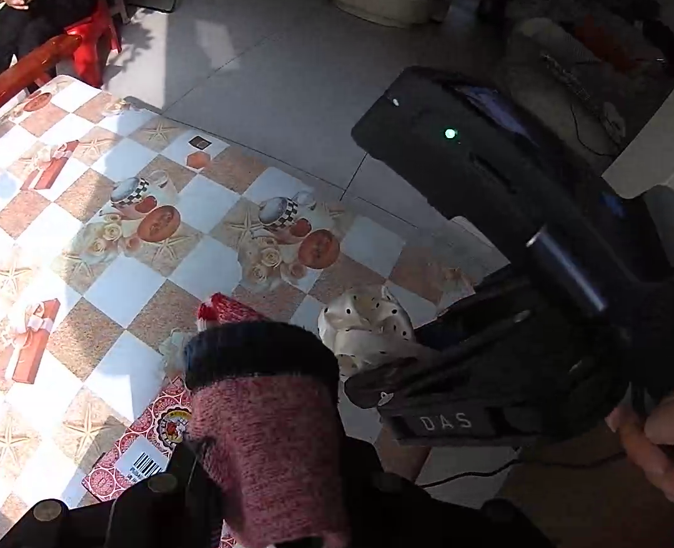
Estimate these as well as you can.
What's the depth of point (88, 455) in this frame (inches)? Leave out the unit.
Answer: 9.9
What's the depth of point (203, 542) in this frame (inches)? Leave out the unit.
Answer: 2.3
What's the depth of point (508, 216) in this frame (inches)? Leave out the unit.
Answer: 3.3
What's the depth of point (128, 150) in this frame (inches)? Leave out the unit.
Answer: 16.6
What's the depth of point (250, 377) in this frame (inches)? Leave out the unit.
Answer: 3.1
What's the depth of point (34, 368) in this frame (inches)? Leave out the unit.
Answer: 10.7
